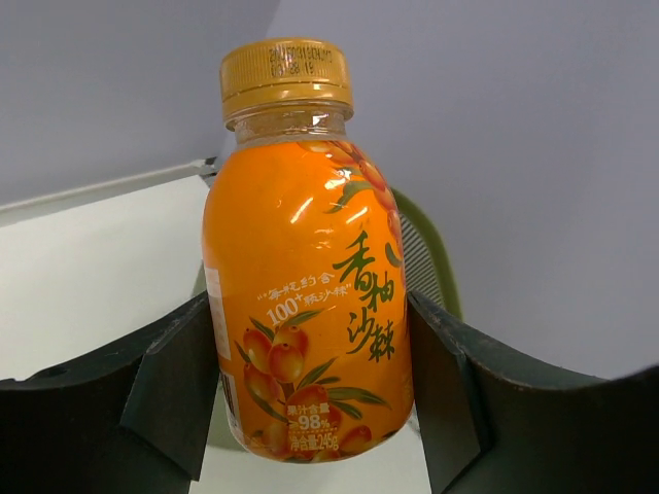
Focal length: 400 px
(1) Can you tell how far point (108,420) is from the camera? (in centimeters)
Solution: 7.0 cm
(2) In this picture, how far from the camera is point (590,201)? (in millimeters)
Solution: 412 mm
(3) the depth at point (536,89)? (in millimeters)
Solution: 406 mm
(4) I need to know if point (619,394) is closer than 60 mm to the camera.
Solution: yes
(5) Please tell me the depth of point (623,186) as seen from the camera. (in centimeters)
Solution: 39.0 cm
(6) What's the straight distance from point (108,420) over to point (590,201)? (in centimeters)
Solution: 46.6 cm
